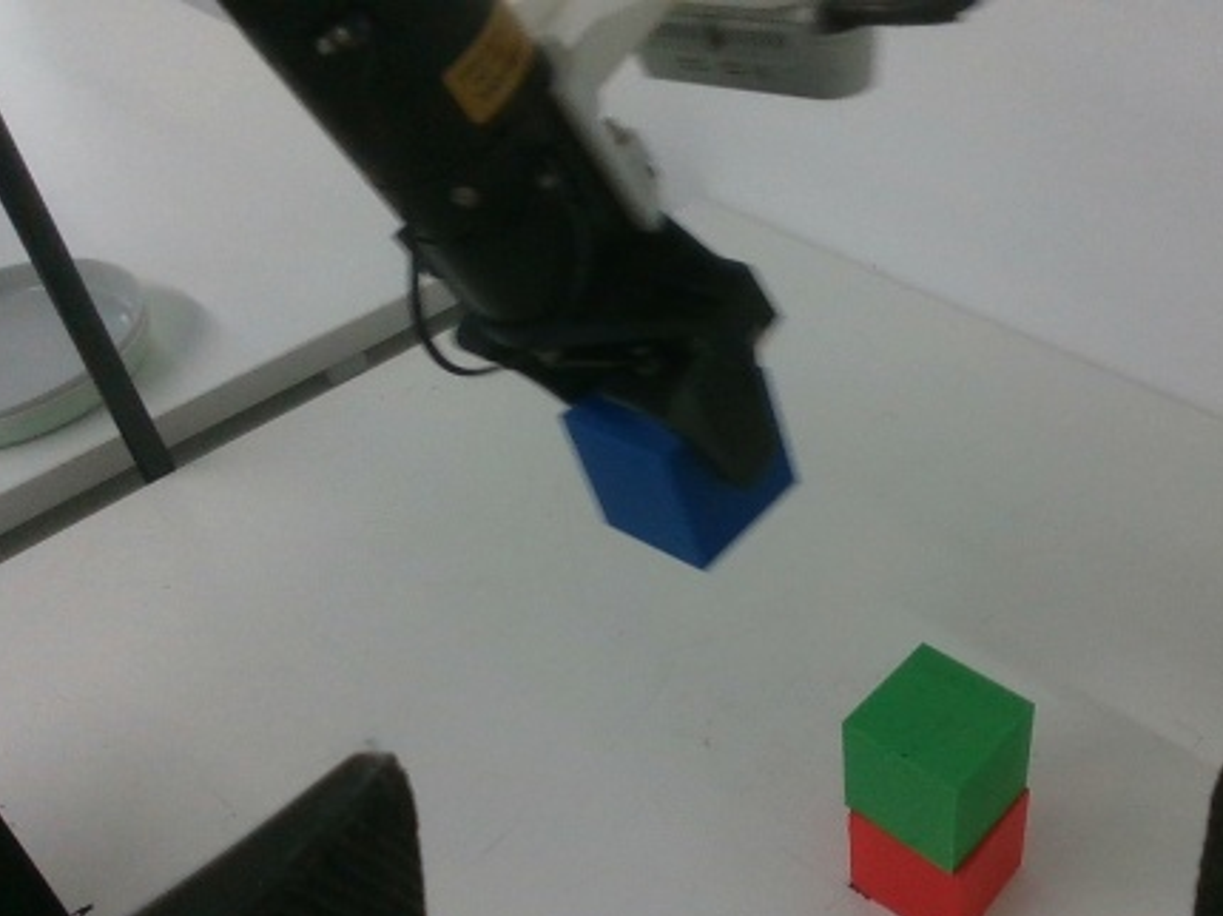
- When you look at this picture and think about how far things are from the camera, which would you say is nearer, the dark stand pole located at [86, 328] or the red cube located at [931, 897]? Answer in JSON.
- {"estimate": "red cube"}
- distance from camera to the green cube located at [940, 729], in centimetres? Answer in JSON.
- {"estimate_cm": 45.4}
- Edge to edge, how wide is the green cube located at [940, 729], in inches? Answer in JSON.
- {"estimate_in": 2.6}
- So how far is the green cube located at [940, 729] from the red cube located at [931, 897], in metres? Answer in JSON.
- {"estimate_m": 0.079}
